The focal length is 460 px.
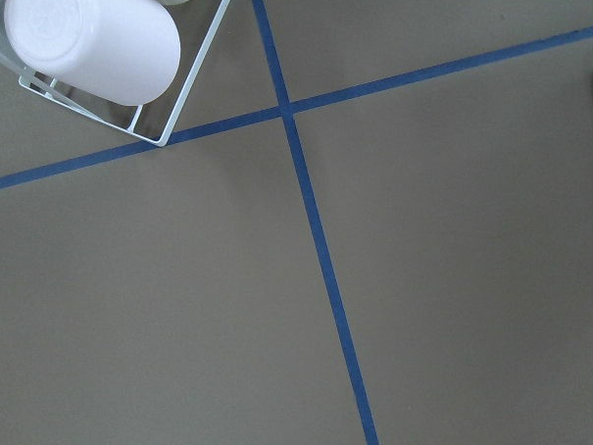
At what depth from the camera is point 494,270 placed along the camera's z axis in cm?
38.9

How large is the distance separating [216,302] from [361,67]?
0.240 m

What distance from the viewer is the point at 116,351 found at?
38.9 centimetres

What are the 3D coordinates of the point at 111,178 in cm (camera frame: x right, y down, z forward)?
(-16.0, -3.8, 39.6)

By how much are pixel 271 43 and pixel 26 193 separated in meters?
0.249

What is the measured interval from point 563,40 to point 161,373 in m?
0.453

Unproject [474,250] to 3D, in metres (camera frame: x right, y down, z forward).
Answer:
(0.153, 0.024, 0.390)

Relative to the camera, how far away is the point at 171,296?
391mm

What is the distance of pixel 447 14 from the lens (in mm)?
400

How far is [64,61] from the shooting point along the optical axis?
0.240 m

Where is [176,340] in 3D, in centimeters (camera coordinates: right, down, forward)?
(-10.2, 10.1, 38.9)

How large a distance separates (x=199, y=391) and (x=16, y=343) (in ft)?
0.533

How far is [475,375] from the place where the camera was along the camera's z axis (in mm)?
385

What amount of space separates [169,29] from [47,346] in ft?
0.920

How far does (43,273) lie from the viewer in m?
0.392

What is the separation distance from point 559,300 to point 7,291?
47.3cm

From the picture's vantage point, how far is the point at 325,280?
390mm

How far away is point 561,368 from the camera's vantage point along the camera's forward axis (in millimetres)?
385
